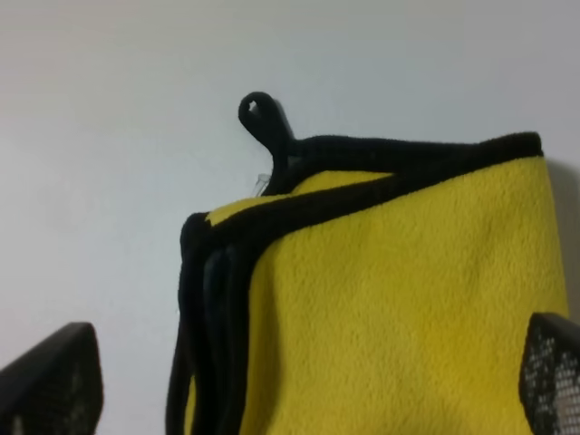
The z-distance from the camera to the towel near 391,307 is 0.205 m.
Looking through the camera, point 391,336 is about 0.201 m away.
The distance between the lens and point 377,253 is 0.213 m.
